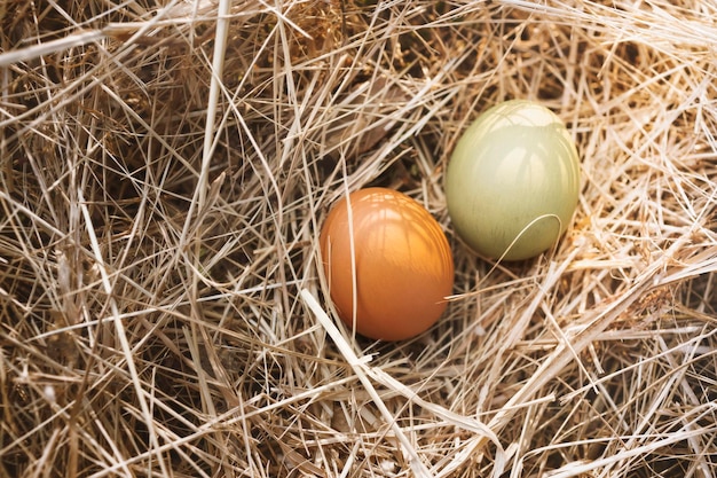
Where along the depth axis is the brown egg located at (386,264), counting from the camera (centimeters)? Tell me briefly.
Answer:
Roughly 33.2 cm from the viewpoint.
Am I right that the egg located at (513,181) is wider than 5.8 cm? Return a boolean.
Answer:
False
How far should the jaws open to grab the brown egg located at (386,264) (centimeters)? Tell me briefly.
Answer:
Around 4.1 cm, I'd say.
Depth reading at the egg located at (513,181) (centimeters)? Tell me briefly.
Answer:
Roughly 33.8 cm.
